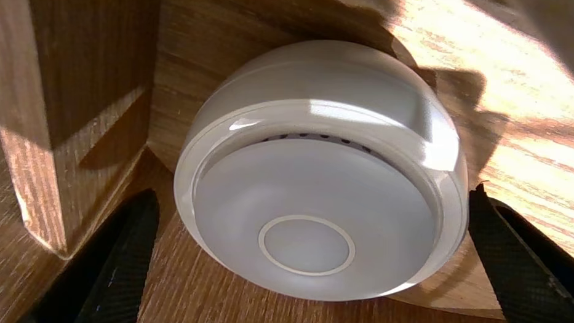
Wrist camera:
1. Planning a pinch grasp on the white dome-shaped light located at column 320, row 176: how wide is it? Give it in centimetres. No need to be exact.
roughly 7 centimeters
